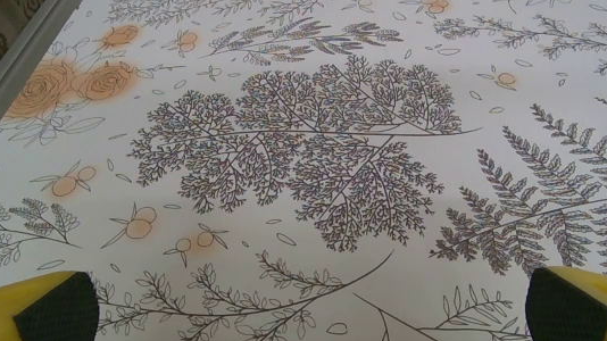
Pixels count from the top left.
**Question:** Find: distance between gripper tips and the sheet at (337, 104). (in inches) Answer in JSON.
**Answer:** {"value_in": 5.3}

